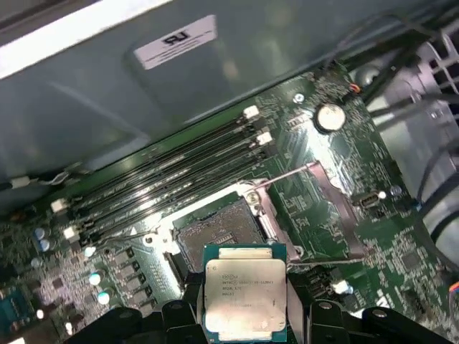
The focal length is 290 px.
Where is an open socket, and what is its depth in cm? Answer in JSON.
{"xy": [215, 232], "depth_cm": 20.7}
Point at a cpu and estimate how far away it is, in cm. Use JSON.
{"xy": [246, 294], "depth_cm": 14.9}
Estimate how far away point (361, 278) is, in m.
0.211
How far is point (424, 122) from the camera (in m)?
0.229
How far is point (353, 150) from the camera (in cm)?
21.4
